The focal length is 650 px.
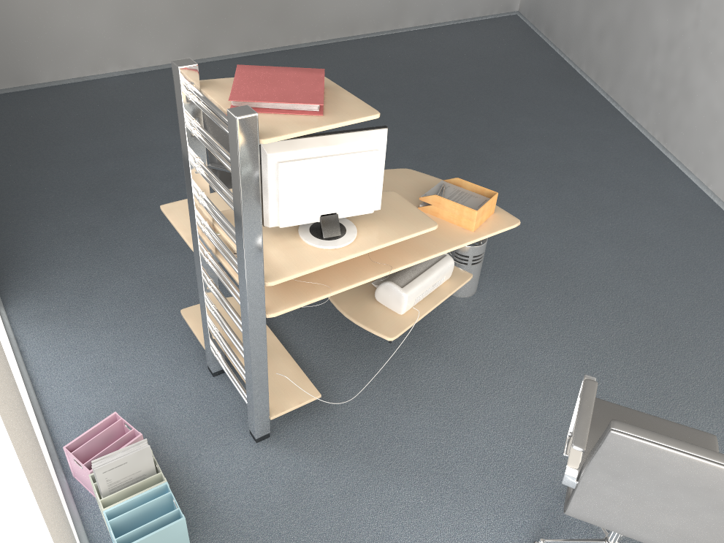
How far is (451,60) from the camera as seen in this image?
7126 millimetres

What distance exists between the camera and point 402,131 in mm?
5595

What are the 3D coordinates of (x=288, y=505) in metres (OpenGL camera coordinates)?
(-0.30, -0.97, -2.68)

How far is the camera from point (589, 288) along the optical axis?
13.1 feet

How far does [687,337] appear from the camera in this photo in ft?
12.1

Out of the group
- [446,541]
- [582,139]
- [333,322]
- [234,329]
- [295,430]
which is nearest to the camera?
[446,541]

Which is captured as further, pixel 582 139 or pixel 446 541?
pixel 582 139

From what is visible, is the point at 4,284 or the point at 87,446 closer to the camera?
the point at 87,446

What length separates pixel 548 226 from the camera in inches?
178

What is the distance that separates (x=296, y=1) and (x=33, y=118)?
299 centimetres

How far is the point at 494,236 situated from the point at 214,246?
87.3 inches

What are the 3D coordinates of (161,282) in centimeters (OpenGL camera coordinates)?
(-117, -6, -378)

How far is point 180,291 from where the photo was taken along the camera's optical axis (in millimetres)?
3719

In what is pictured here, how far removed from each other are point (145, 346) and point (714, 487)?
2630mm

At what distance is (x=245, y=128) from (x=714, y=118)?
4320 millimetres

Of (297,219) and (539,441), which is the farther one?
(539,441)

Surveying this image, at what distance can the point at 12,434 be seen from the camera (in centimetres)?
53

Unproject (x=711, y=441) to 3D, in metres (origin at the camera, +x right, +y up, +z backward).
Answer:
(1.29, -0.62, -2.39)

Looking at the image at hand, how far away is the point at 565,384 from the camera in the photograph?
10.9 feet

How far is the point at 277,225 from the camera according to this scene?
2610 millimetres

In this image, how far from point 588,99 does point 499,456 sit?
4629 millimetres

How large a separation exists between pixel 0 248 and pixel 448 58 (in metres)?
5.03

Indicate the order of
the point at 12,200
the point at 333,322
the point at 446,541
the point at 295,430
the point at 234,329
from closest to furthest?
the point at 446,541 < the point at 295,430 < the point at 234,329 < the point at 333,322 < the point at 12,200
